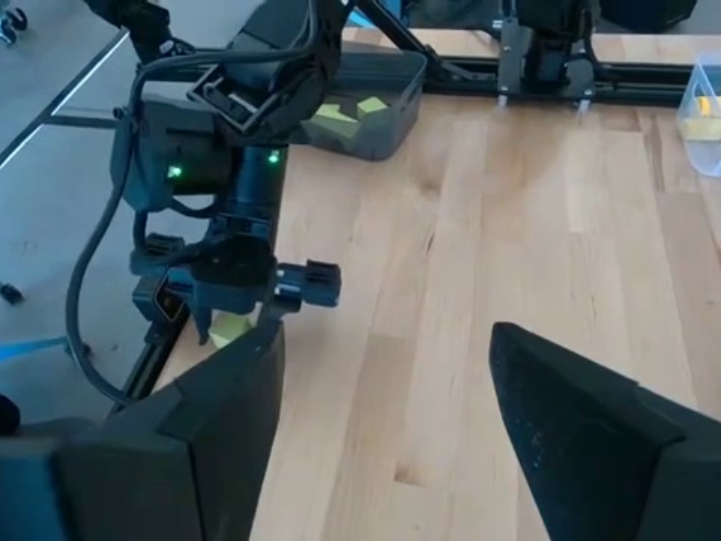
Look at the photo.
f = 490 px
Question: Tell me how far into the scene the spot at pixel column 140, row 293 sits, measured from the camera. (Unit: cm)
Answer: 45.1 cm

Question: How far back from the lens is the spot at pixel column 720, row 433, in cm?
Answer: 6.3 cm

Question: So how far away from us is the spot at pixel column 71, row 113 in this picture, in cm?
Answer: 208.0 cm

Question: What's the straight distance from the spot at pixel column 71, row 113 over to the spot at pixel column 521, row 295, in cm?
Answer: 224.9 cm

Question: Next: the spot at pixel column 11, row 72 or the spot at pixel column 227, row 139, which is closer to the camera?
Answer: The spot at pixel column 227, row 139

